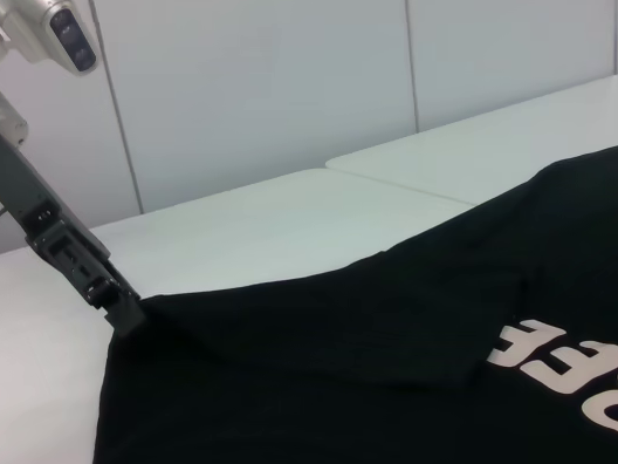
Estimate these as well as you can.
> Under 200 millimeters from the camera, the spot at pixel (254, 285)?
no
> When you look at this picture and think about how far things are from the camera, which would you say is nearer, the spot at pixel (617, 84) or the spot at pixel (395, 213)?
spot at pixel (395, 213)
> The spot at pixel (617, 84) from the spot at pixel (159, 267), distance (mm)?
776
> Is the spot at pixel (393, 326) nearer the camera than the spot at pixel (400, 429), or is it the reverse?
spot at pixel (400, 429)
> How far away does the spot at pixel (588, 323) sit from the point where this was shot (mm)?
412
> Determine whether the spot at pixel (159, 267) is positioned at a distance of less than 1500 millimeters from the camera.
yes
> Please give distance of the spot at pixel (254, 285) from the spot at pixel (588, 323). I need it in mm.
231
